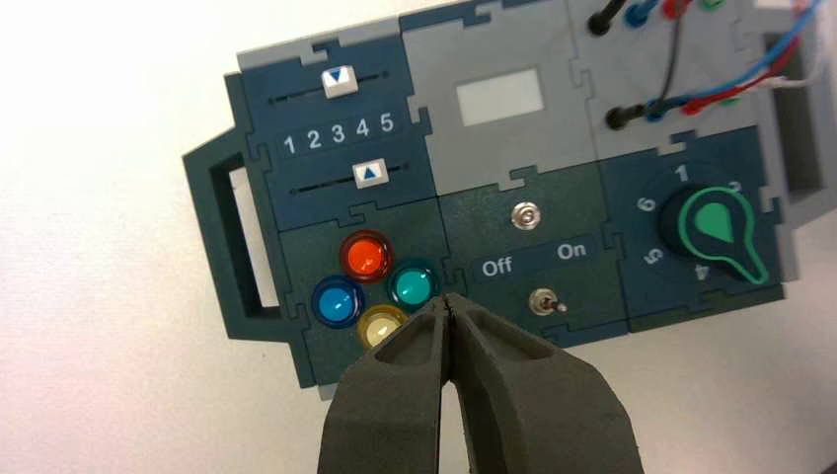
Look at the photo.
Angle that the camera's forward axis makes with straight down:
4 deg
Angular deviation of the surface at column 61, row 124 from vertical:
90 deg
